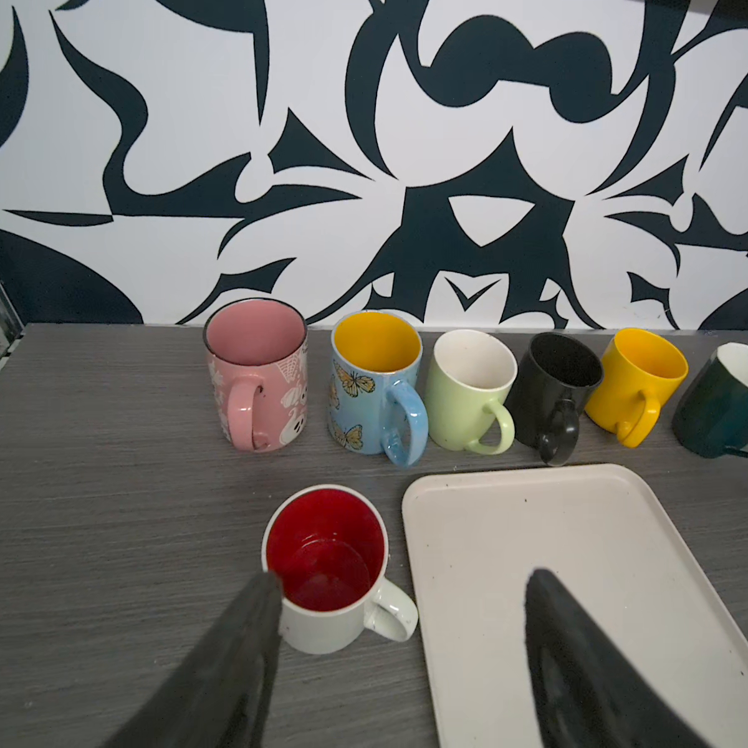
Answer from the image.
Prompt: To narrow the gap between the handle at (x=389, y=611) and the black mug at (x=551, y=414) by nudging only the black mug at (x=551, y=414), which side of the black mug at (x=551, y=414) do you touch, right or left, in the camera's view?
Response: Right.

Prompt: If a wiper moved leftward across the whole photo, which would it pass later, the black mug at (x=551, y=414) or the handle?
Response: The handle.

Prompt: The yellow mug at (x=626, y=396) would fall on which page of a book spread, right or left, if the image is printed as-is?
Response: Right.

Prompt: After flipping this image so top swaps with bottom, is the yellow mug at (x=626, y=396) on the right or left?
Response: Right.

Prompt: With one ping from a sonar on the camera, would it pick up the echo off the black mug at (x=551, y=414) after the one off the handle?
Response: Yes.

